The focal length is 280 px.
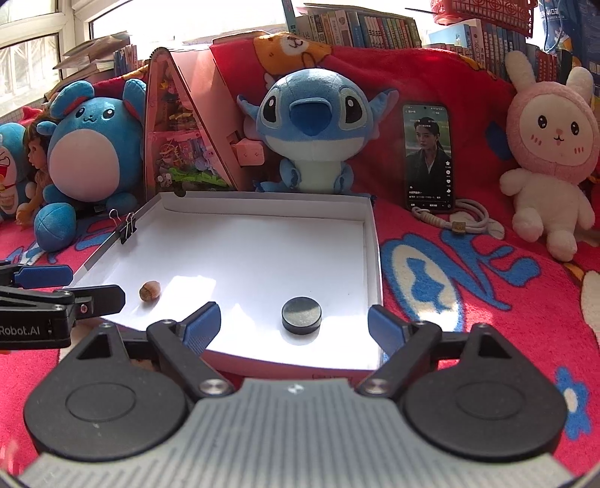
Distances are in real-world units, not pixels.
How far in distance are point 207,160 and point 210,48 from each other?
20.8cm

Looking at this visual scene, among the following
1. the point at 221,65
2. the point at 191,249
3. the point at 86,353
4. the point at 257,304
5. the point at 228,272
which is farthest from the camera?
the point at 221,65

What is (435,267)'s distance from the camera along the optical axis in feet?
0.886

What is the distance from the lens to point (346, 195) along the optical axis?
333 millimetres

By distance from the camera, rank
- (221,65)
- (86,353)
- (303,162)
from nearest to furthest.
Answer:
(86,353) → (303,162) → (221,65)

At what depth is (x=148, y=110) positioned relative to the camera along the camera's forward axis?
1.040 ft

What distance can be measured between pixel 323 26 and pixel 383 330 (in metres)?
0.476

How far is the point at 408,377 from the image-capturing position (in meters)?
0.061

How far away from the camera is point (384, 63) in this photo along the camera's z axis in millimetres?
346

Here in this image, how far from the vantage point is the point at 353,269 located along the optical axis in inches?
10.89

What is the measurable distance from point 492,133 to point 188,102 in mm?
455

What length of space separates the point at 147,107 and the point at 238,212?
0.200 m

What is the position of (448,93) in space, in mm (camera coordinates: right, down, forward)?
(226, -215, 330)

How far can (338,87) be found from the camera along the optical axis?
28.5 cm

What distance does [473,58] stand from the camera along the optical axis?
30.4 cm

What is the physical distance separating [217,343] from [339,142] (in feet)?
0.818

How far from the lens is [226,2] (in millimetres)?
478

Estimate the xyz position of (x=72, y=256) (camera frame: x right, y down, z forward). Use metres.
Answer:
(-0.314, 0.026, 0.300)

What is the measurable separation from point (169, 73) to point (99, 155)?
0.165 m

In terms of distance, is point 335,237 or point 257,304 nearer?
point 257,304

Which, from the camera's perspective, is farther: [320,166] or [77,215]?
[77,215]

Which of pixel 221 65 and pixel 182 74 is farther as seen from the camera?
pixel 221 65

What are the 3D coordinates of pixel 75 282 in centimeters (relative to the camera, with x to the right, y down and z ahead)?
(-23.3, 4.7, 22.5)
